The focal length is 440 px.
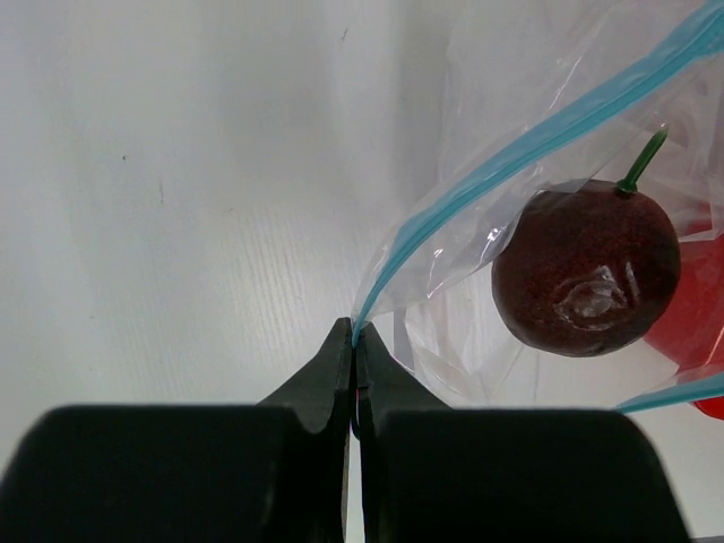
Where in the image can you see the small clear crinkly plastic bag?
(454, 341)

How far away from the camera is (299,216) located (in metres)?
0.292

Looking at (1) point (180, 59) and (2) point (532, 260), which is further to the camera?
(1) point (180, 59)

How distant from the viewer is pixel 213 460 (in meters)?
0.031

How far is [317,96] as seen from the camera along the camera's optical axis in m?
0.277

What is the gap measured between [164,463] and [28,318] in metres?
0.360

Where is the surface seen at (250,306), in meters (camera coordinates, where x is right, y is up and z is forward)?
(-0.078, -0.021, 0.306)

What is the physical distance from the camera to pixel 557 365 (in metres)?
0.310

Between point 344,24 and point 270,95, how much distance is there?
62mm

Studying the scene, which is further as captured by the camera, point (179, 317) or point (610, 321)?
point (179, 317)

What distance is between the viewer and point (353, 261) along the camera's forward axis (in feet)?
0.976

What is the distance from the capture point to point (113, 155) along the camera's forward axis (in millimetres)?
287

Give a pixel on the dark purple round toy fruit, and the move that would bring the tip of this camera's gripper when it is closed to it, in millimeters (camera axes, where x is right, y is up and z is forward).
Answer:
[585, 273], offset (72, 20, -11)

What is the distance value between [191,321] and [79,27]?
0.199 metres

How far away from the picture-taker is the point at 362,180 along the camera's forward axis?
0.287 metres

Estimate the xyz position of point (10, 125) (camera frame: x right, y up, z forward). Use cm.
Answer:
(-23.0, 9.8, 28.5)

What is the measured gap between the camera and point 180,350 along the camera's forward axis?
12.33 inches

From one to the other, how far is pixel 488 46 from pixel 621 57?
0.082 m

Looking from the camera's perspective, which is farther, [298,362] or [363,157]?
[298,362]
